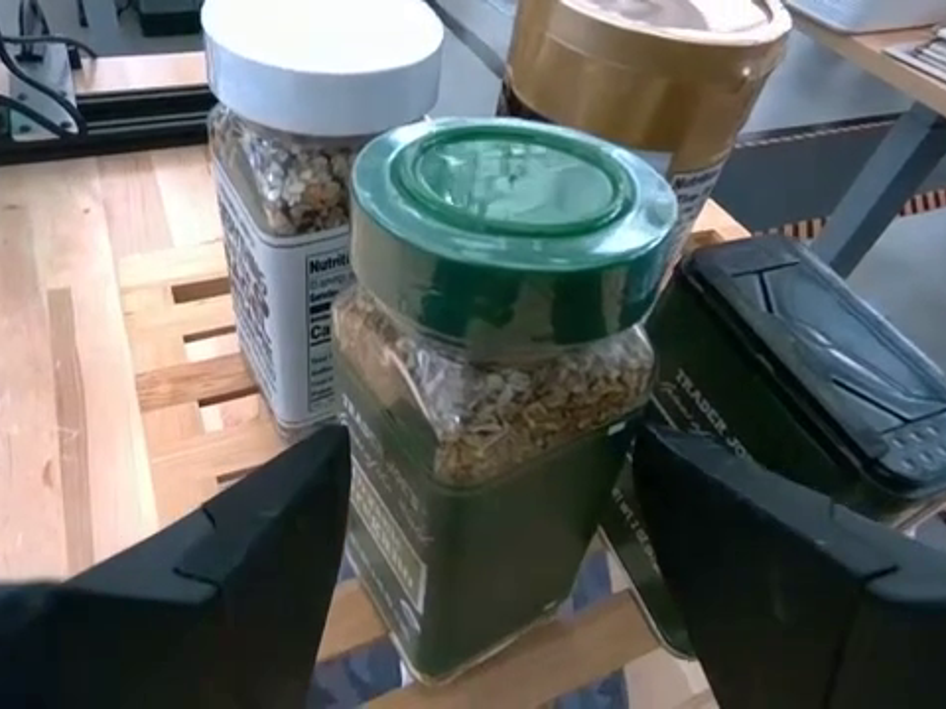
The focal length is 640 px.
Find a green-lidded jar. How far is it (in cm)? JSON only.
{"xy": [493, 394], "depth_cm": 8.6}
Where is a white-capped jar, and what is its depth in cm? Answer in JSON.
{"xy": [306, 197], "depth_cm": 12.1}
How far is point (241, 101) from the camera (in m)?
0.112
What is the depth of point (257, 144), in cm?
11.9
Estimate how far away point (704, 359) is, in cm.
12.5
